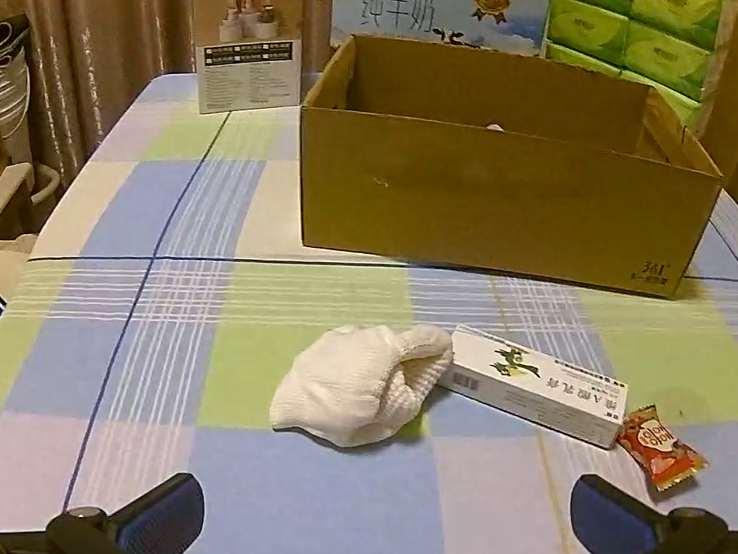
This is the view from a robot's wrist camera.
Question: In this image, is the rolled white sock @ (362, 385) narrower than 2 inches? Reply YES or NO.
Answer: NO

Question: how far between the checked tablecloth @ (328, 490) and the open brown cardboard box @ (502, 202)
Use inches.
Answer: I get 9.8 inches.

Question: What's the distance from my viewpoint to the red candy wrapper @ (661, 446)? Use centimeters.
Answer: The depth is 32.4 centimeters.

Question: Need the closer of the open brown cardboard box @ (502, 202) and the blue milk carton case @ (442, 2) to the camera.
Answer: It looks like the open brown cardboard box is nearer.

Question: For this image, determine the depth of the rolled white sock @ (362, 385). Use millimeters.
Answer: It's 307 millimeters away.

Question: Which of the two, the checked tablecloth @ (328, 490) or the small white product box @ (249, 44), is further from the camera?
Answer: I think the small white product box.

